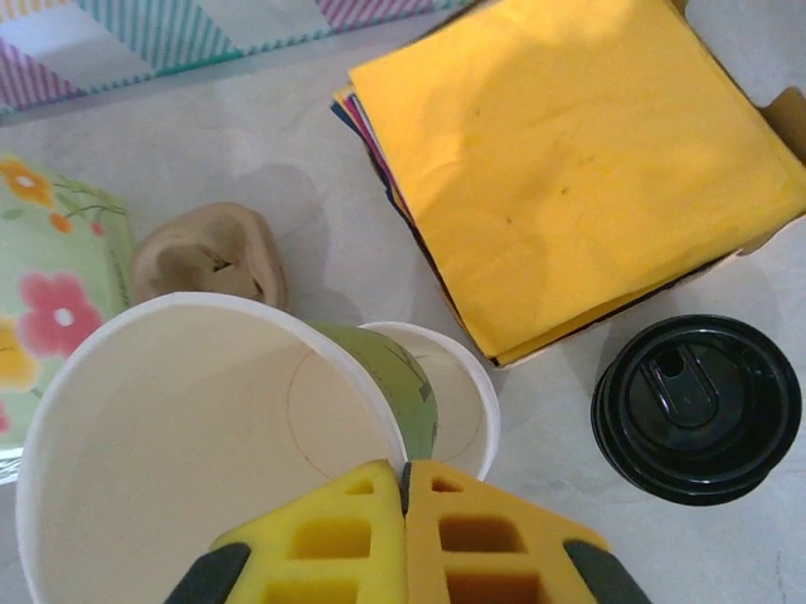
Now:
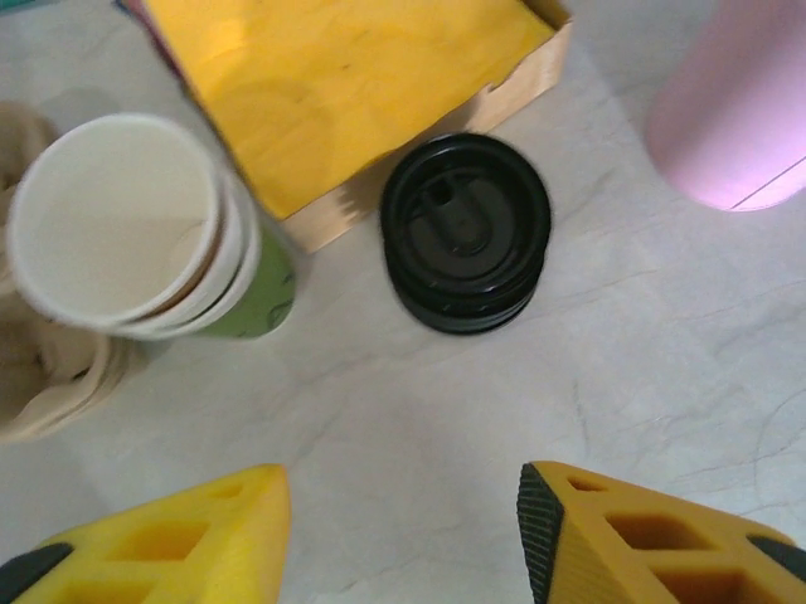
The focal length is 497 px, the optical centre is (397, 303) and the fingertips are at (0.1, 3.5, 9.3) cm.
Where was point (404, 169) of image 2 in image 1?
[641, 346]
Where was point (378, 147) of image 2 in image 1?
[598, 294]
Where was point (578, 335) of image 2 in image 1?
[789, 503]
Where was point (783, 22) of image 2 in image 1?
out of view
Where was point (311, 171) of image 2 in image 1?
[521, 307]
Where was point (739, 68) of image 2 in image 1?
out of view
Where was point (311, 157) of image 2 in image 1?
[521, 291]
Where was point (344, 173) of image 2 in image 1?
[557, 316]
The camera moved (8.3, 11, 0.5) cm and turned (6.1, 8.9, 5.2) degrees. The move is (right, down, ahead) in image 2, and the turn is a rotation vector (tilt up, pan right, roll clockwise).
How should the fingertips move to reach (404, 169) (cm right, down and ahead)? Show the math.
Same point in image 1: (641, 346)
Lens distortion: small
Without the rotation = (641, 346) rotated by (-6.1, -8.9, -5.2) degrees = (559, 378)
Disparity in y = 378 - 169 = 209 px
Pixels from centre = 378 - 303 = 75 px
Depth = (focal length × move down - pixels from centre × move ahead) / disparity = (497 × 11 - 75 × 0.5) / 209 = (5467 - 37.5) / 209 = 5429.5 / 209 = 26.0 cm
Right of the camera = (x - centre x) × depth / focal length = (404 - 397) × 26.0 / 497 = 0.4 cm
Down from the camera = (y - centre y) × depth / focal length = (169 - 303) × 26.0 / 497 = -7.0 cm
From the fingertips = (right, down, depth) - fingertips = (0.4, -7.0, 26.0) - (0.1, 3.5, 9.3) = (0.3, -10.5, 16.7) cm
Between the fingers? no
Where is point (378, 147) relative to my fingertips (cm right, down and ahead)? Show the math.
Same point in image 1: (598, 294)
Lens distortion: small
Without the rotation = (598, 294) rotated by (-6.1, -8.9, -5.2) degrees = (514, 332)
Disparity in y = 332 - 147 = 185 px
Pixels from centre = 332 - 303 = 29 px
Depth = (focal length × move down - pixels from centre × move ahead) / disparity = (497 × 11 - 29 × 0.5) / 185 = (5467 - 14.5) / 185 = 5452.5 / 185 = 29.5 cm
Right of the camera = (x - centre x) × depth / focal length = (378 - 397) × 29.5 / 497 = -1.1 cm
Down from the camera = (y - centre y) × depth / focal length = (147 - 303) × 29.5 / 497 = -9.3 cm
From the fingertips = (right, down, depth) - fingertips = (-1.1, -9.3, 29.5) - (0.1, 3.5, 9.3) = (-1.2, -12.8, 20.2) cm
Between the fingers? no
